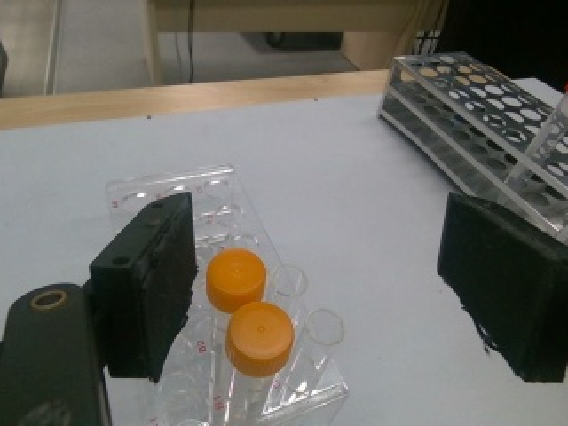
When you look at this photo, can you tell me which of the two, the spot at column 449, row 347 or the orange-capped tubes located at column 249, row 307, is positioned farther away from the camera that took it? the spot at column 449, row 347
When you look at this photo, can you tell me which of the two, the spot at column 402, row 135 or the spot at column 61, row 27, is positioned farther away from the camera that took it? the spot at column 61, row 27
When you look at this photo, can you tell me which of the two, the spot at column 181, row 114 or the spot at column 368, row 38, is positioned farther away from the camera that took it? the spot at column 368, row 38
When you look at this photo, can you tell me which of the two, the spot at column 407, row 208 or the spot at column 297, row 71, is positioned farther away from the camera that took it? the spot at column 297, row 71
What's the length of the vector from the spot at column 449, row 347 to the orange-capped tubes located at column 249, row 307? 0.191 metres
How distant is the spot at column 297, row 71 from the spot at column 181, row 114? 1.776 metres
